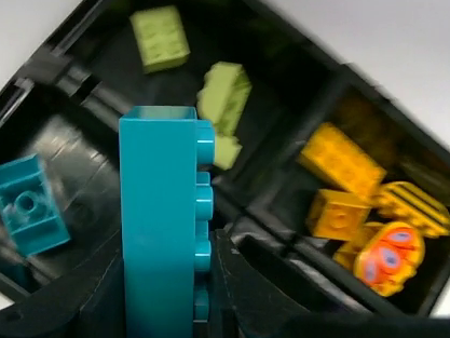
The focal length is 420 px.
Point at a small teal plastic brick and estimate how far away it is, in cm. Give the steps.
Pixel: (19, 184)
Endpoints: (11, 162), (44, 250)
Size in pixels = √((44 - 11)² + (250 - 162)²) = 94 px
Real size ≈ 6.1 cm
Distance from the camera = focal length × real size / size in pixels = 420 × 6.1 / 94 = 27.3 cm
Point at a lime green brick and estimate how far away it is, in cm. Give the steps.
Pixel: (159, 31)
Endpoints: (152, 8), (168, 67)
Size in pixels = √((168 - 152)² + (67 - 8)²) = 61 px
Real size ≈ 4.6 cm
Distance from the camera = focal length × real size / size in pixels = 420 × 4.6 / 61 = 31.7 cm
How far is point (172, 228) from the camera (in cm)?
10.7
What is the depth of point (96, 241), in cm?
31.0
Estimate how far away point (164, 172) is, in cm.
10.2
